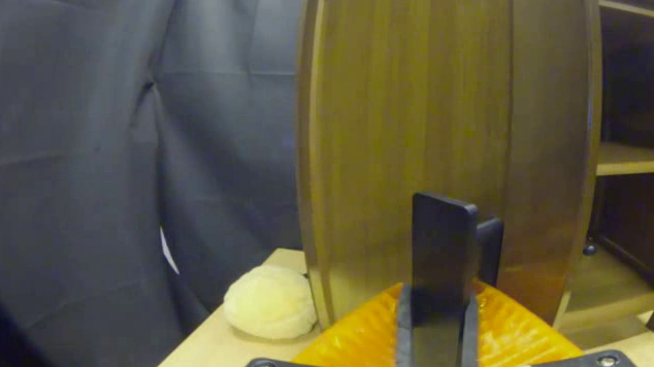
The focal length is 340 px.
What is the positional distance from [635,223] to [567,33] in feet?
2.090

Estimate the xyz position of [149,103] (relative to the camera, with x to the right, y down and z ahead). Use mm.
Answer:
(-525, -216, 825)

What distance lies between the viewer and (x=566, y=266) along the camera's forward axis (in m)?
0.125

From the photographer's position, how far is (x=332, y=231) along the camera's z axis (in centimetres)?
36.0

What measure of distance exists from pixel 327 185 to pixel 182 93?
0.751m

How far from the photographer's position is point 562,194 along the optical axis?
120mm

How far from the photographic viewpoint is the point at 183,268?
98.3 cm

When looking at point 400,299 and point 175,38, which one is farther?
point 175,38

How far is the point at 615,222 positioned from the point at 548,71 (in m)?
0.692

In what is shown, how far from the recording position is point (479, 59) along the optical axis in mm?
148

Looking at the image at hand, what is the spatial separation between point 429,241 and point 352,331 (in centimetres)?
5.2

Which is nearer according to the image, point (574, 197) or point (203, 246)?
point (574, 197)

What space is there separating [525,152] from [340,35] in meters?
0.221

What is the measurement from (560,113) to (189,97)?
3.176 ft

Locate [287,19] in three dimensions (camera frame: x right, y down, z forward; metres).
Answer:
(-0.157, -0.564, 0.920)

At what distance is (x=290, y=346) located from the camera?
0.552 meters

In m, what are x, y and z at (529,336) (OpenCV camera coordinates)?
(0.062, 0.064, 0.087)

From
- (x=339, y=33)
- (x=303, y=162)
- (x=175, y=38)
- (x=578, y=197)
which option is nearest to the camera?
(x=578, y=197)

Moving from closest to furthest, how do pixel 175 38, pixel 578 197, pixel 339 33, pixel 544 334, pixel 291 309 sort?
pixel 544 334 → pixel 578 197 → pixel 339 33 → pixel 291 309 → pixel 175 38

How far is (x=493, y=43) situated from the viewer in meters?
0.137

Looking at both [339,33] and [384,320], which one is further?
[339,33]

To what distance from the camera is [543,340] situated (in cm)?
8.3

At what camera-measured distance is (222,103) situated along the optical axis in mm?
921
